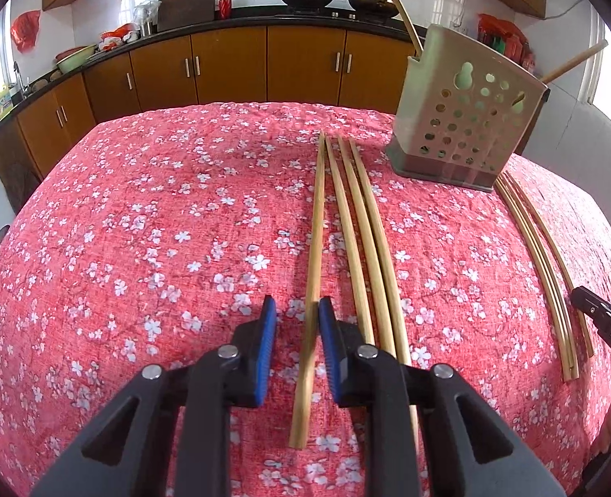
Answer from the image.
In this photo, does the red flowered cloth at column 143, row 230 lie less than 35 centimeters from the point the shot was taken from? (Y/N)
Y

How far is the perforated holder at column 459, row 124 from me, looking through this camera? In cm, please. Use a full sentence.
From the viewpoint of this photo, the perforated holder at column 459, row 124 is 17.0 centimeters away.

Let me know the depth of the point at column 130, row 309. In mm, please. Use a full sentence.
The camera sees the point at column 130, row 309 at a depth of 119 millimeters.

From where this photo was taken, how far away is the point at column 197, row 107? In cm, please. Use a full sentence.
The depth of the point at column 197, row 107 is 29.8 centimeters.

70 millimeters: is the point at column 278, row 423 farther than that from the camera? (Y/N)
Y

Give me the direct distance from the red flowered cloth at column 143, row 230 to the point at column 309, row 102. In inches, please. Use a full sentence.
distance from the red flowered cloth at column 143, row 230 to the point at column 309, row 102 is roughly 50.9 inches

